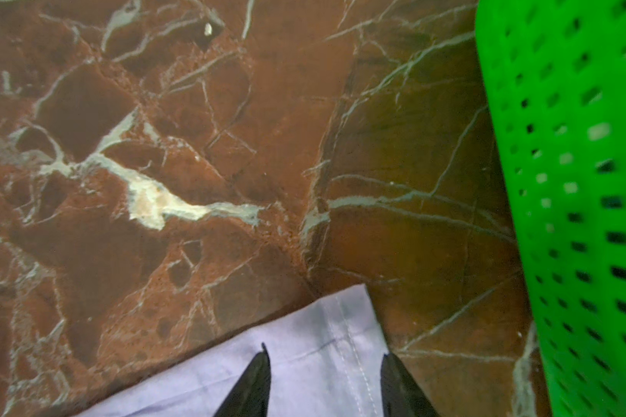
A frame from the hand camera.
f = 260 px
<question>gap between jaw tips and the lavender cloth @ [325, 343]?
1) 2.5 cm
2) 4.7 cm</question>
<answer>1</answer>
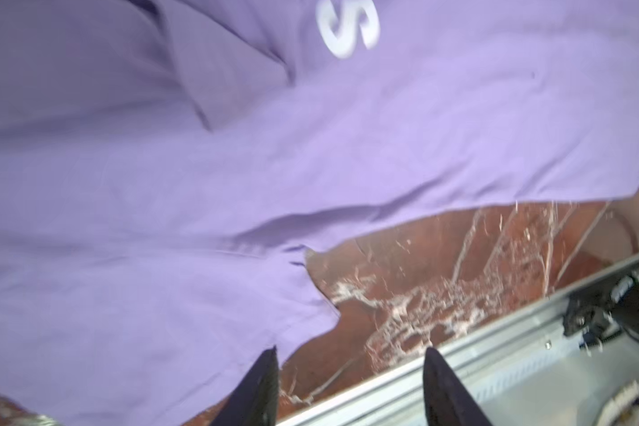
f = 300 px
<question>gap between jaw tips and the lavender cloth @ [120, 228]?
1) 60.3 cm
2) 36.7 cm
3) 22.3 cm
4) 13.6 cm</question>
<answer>4</answer>
